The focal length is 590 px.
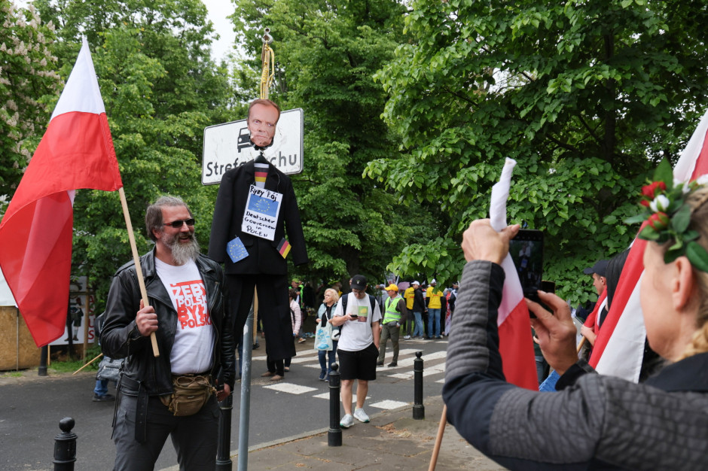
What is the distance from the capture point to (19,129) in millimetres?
14352

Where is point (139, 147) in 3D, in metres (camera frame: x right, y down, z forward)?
(-4.89, -2.02, 13.38)

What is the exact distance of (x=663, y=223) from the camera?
128 cm

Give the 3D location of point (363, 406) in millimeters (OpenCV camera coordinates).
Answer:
(157, 2856, 9766)

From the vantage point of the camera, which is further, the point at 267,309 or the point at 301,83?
the point at 301,83

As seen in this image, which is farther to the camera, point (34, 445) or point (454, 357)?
point (34, 445)

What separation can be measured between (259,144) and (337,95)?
1601cm

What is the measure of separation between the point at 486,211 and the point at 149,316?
4252mm

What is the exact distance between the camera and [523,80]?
797cm

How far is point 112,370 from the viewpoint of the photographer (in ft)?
30.3

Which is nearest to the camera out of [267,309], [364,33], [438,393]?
[267,309]

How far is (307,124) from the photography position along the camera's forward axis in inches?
835

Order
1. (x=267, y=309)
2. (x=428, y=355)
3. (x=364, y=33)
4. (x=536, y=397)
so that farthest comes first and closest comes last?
(x=364, y=33) > (x=428, y=355) > (x=267, y=309) > (x=536, y=397)

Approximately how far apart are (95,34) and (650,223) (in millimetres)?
26040

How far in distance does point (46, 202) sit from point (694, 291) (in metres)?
3.55

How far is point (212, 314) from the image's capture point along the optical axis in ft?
11.8

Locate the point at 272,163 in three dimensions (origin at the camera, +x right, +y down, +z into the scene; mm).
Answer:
(-610, -537, 4375)

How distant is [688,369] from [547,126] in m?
6.12

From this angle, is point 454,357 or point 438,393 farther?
point 438,393

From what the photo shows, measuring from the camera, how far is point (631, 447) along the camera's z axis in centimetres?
109

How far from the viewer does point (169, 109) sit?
2378 cm

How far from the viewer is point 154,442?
10.9 feet

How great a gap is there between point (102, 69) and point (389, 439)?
35.0 ft
